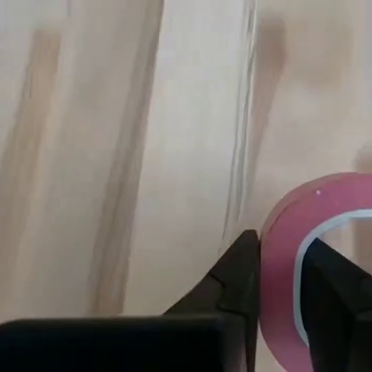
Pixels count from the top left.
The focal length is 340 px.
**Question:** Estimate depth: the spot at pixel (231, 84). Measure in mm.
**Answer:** Roughly 145 mm

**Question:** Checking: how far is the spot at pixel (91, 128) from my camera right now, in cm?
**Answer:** Roughly 15.2 cm

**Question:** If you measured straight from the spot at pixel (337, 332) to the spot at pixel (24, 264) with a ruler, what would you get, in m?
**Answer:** Roughly 0.124 m

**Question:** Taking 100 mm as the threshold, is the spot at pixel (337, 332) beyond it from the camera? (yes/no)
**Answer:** No

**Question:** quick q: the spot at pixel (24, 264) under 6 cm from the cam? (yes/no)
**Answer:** No

